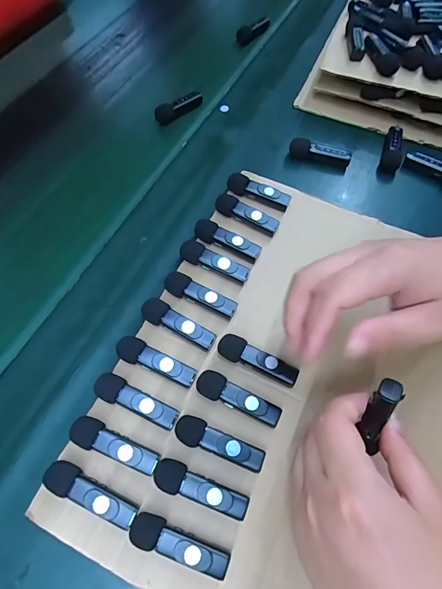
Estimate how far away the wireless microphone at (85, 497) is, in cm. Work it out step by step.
Opposite edges: (46, 470), (135, 515)
Actual span across the line of sight ~ 6.6 cm
Apparent span = sqrt((135 - 46)**2 + (515 - 470)**2) = 100 px
Focal length ~ 370 px
Distance from the camera = focal length * actual span / apparent span = 370 * 6.6 / 100 = 24.4 cm
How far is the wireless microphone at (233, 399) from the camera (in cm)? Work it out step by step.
Opposite edges: (197, 379), (280, 416)
Actual span across the line of sight ~ 6.7 cm
Apparent span = sqrt((280 - 197)**2 + (416 - 379)**2) = 91 px
Distance from the camera = focal length * actual span / apparent span = 370 * 6.7 / 91 = 27.2 cm
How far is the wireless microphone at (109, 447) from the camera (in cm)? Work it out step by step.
Opposite edges: (72, 425), (155, 466)
Actual span across the line of sight ~ 6.4 cm
Apparent span = sqrt((155 - 72)**2 + (466 - 425)**2) = 93 px
Distance from the camera = focal length * actual span / apparent span = 370 * 6.4 / 93 = 25.5 cm
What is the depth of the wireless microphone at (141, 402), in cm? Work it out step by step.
Opposite edges: (96, 381), (176, 419)
Actual span across the line of sight ~ 6.5 cm
Apparent span = sqrt((176 - 96)**2 + (419 - 381)**2) = 89 px
Distance from the camera = focal length * actual span / apparent span = 370 * 6.5 / 89 = 27.0 cm
